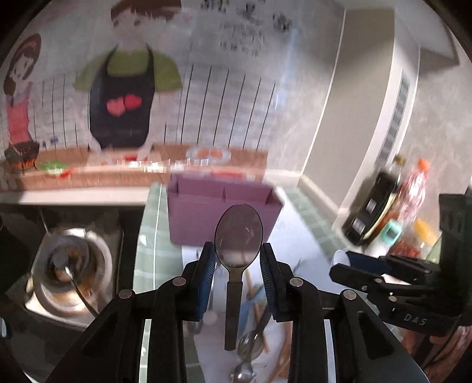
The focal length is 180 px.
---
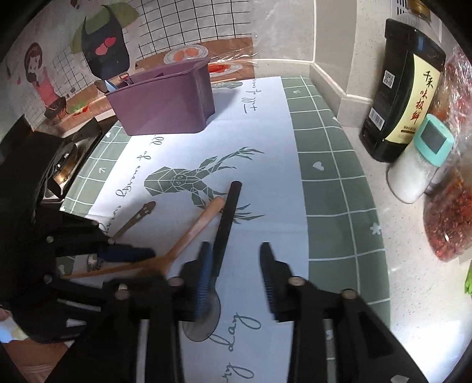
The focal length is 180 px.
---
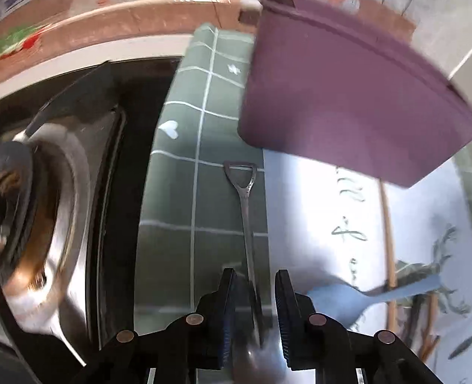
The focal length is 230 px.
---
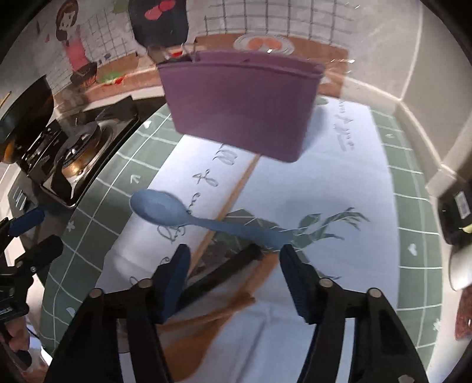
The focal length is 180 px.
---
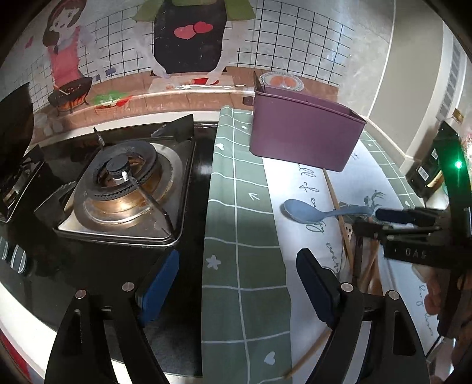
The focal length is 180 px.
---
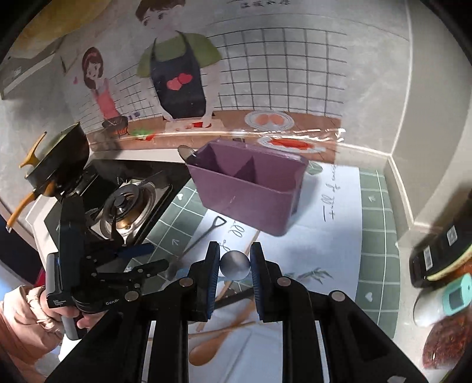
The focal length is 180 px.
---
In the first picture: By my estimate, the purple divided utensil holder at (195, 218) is 11 inches from the camera.
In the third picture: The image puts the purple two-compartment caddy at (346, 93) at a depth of 5 inches.
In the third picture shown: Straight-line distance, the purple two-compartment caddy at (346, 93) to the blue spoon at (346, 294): 5 inches.
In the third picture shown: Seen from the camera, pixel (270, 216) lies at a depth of 6 inches.
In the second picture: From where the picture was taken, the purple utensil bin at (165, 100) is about 9 inches away.
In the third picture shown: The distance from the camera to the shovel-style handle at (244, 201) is 6 inches.
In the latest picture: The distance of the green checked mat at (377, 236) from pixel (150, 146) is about 28 inches.
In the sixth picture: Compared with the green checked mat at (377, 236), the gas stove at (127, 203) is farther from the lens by 5 inches.
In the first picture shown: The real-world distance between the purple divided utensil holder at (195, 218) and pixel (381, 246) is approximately 17 inches.
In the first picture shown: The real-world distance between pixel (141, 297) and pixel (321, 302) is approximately 3 inches.
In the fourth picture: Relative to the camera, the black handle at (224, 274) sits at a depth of 6 inches.
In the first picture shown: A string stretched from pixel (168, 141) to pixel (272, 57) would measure 13 inches.
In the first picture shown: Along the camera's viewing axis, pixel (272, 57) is 13 inches out.
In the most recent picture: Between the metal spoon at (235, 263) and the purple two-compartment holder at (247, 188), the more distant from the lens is the purple two-compartment holder.
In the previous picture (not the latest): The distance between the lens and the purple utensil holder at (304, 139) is 10 inches.
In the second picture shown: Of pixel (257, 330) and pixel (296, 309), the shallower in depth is pixel (296, 309).
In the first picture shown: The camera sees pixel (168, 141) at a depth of 16 inches.
